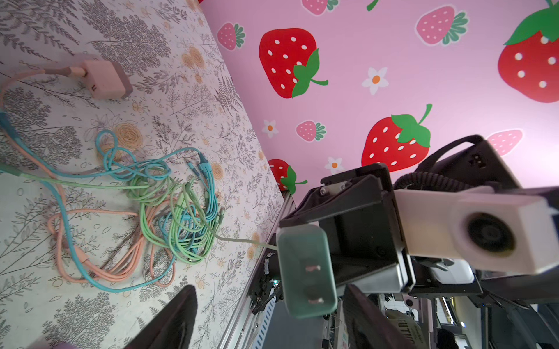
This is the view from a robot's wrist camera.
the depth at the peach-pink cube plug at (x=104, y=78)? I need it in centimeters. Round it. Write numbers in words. Twenty-six centimetres.
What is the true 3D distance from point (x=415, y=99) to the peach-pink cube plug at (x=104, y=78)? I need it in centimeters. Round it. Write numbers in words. Sixty-four centimetres.
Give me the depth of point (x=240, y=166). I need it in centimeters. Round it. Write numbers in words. Fifty-two centimetres.
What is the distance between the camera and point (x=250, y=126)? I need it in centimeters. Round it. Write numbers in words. Sixty centimetres.
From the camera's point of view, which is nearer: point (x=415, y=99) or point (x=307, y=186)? Point (x=415, y=99).
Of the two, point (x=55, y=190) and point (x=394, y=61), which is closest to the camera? Point (x=55, y=190).
